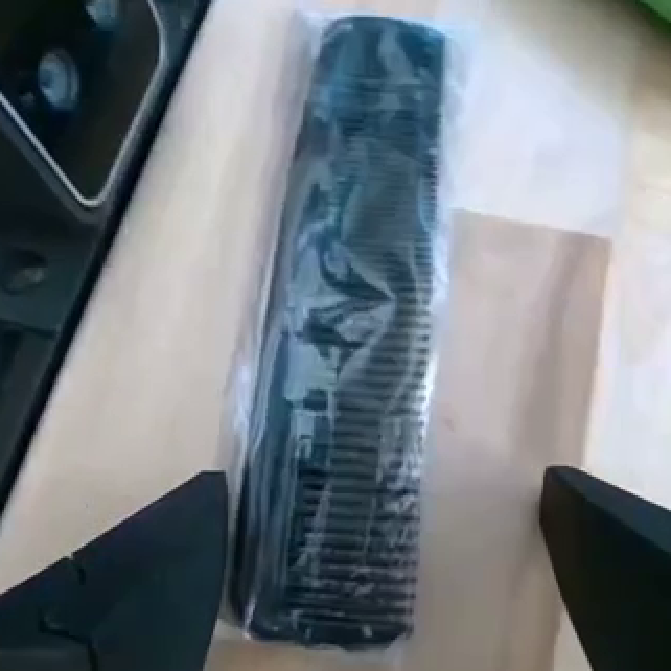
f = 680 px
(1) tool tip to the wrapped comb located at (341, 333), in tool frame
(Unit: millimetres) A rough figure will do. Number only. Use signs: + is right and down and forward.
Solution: -9, -20, +23
